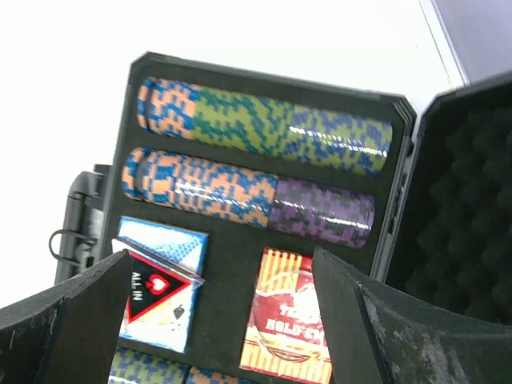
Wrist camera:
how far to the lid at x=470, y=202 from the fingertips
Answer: It measures 157 millimeters.
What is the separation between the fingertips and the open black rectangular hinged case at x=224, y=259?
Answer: Around 107 millimeters, I'd say.
